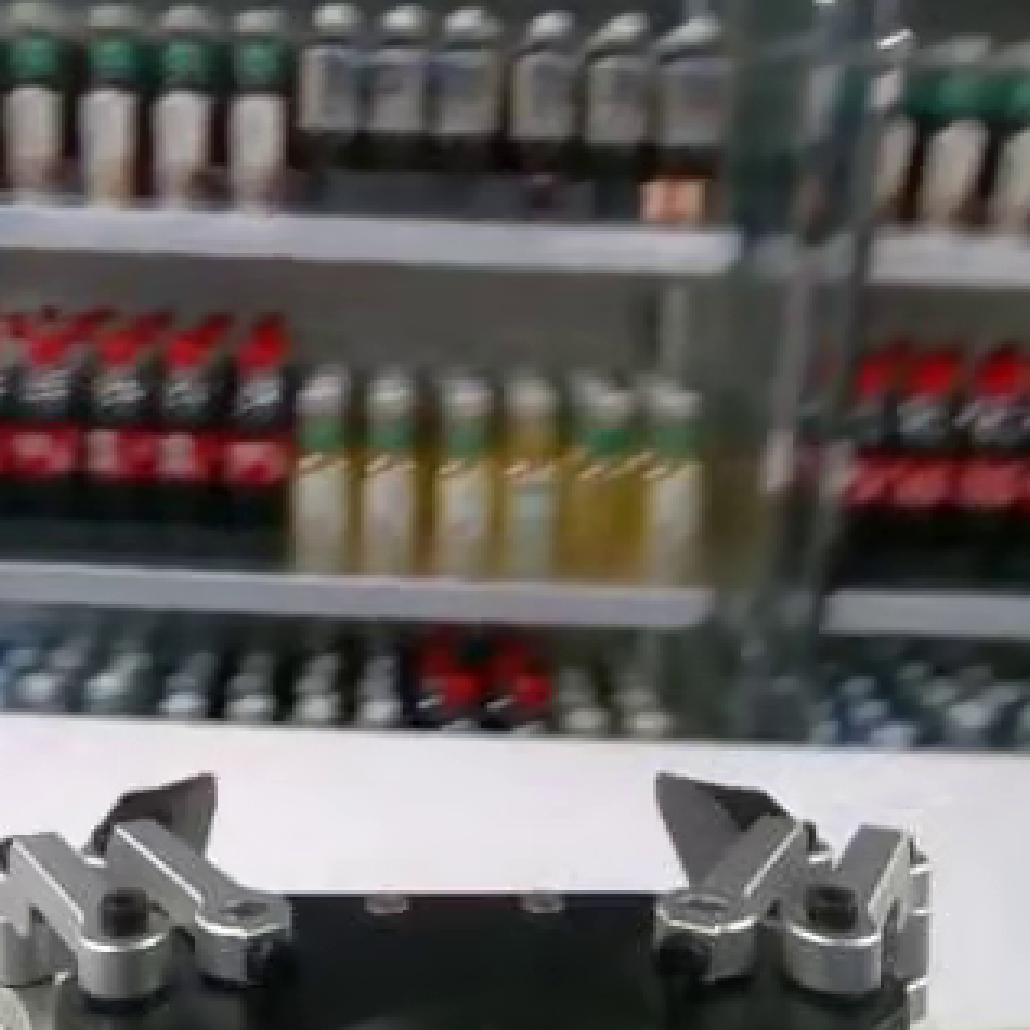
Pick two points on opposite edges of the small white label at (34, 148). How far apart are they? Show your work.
Real size ≈ 10.2 cm
Opposite edges: (34, 86), (34, 193)
Size in the image = 193 - 86 = 107 px
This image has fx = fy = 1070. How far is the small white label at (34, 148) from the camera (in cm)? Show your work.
Depth = focal length * real size / size in the image = 1070 * 10.2 / 107 = 102.0 cm
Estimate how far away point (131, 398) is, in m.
1.093
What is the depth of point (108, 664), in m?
1.248
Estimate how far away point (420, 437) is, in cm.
115.0
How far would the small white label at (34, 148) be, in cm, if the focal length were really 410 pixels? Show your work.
Depth = focal length * real size / size in the image = 410 * 10.2 / 107 = 39.1 cm
